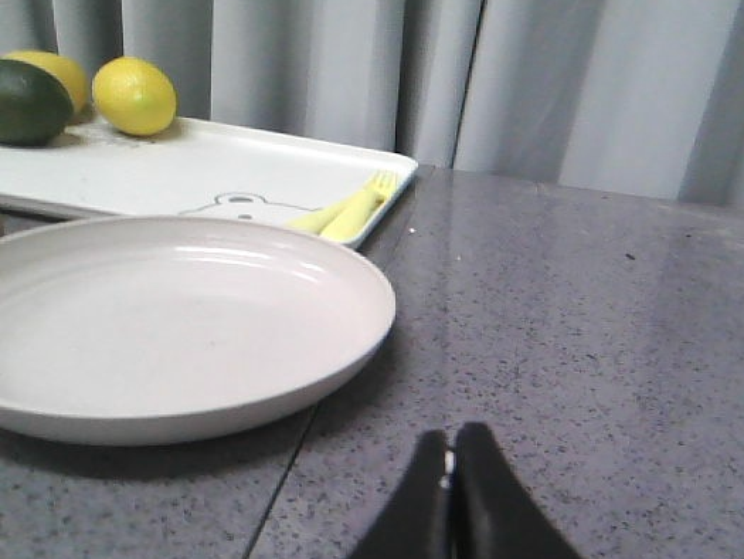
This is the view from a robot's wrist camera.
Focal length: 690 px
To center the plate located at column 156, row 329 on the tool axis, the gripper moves 140 mm to the left and 62 mm down.
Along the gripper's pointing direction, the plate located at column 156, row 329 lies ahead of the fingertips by 205 mm.
